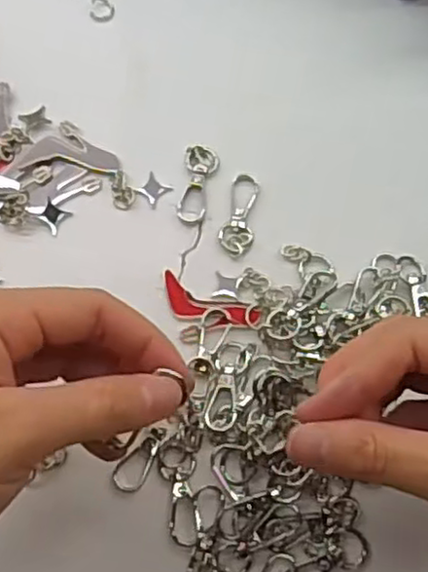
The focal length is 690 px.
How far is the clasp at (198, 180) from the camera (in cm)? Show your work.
Edge pixels: (204, 146), (189, 226)
Real size ≈ 3.9 cm
Size in pixels = √((204 - 189)² + (226 - 146)²) = 81 px
Depth = focal length · real size / size in pixels = 690 · 3.9 / 81 = 33.2 cm
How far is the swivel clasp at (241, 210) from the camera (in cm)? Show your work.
Edge pixels: (252, 177), (230, 257)
Real size ≈ 3.9 cm
Size in pixels = √((252 - 230)² + (257 - 177)²) = 83 px
Depth = focal length · real size / size in pixels = 690 · 3.9 / 83 = 32.4 cm
